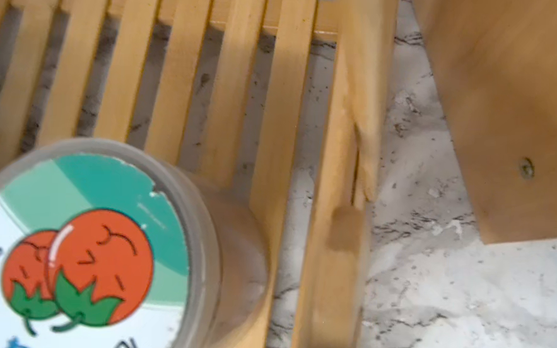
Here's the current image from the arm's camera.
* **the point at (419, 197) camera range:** 22.4 centimetres
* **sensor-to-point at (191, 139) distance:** 25.1 centimetres
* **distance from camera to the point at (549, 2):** 11.3 centimetres
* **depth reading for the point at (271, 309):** 22.8 centimetres
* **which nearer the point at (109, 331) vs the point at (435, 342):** the point at (109, 331)
